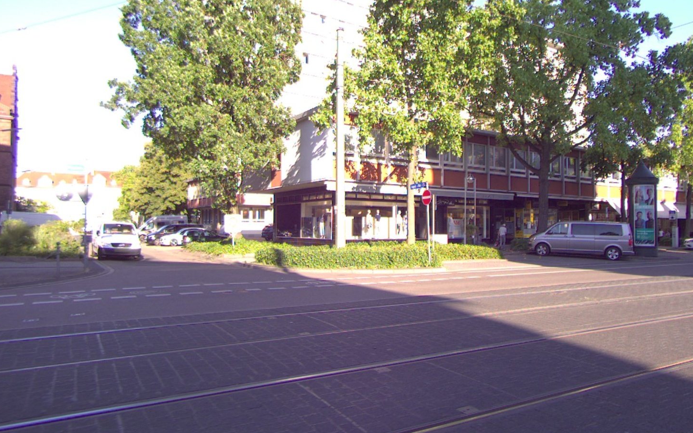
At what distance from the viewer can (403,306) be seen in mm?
9653

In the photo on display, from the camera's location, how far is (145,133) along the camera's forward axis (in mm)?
31631

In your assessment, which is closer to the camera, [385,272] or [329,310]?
[329,310]

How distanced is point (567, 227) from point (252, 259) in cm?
1693

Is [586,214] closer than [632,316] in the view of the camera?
No

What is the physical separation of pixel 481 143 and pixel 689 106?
21.1m

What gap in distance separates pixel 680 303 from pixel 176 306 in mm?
10576

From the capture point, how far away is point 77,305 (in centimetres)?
1072

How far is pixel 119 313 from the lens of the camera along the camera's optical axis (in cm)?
959

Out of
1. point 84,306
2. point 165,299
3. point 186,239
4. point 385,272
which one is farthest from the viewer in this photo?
point 186,239

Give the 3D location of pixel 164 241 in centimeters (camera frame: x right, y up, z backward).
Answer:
(-1596, -211, -4124)

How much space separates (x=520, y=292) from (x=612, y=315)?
3426mm

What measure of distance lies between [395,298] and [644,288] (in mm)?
6535

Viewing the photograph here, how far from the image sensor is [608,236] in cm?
2484

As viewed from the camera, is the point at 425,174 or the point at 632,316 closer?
the point at 632,316

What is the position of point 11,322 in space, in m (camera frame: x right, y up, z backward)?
(-6.28, -1.91, -8.79)

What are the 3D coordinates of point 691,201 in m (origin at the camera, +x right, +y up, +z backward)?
(36.75, 1.55, -50.60)

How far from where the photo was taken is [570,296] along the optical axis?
10.9m

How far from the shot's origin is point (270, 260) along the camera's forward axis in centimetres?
2020

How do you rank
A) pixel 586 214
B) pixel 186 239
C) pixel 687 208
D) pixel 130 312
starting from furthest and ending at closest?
pixel 687 208 > pixel 586 214 > pixel 186 239 > pixel 130 312

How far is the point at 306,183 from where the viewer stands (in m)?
28.3

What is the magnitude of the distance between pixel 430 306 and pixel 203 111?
804 inches

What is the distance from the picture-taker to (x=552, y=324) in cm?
766
